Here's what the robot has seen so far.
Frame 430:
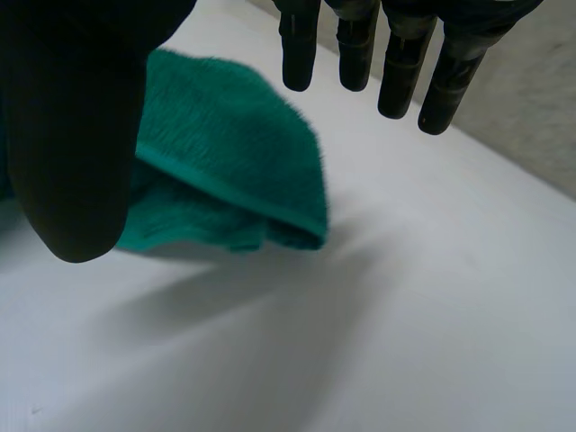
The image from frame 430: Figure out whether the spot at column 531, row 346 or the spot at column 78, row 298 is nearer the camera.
Closer: the spot at column 78, row 298
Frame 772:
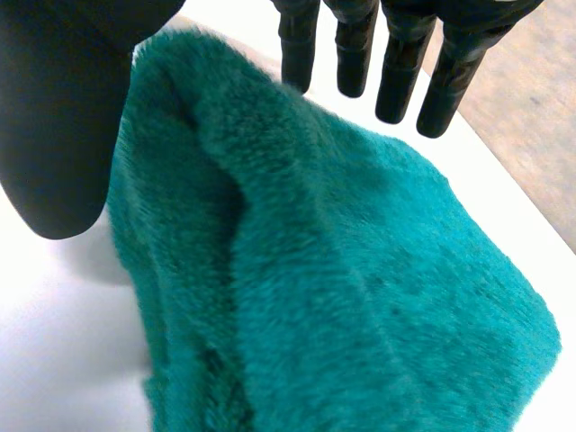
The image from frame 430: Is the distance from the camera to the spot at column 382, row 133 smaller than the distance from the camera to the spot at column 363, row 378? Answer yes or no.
no
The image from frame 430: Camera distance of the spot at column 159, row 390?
About 263 millimeters from the camera.
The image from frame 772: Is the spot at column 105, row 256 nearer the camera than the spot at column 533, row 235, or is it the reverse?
The spot at column 105, row 256 is closer to the camera.
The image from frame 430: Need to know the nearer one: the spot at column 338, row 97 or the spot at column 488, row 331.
The spot at column 488, row 331 is the nearer one.
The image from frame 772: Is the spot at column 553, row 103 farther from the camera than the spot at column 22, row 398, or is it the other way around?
The spot at column 553, row 103 lies farther out.
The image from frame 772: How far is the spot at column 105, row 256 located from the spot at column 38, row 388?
Roughly 97 millimeters in a straight line.
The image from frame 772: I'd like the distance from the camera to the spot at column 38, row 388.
227 millimeters, roughly.
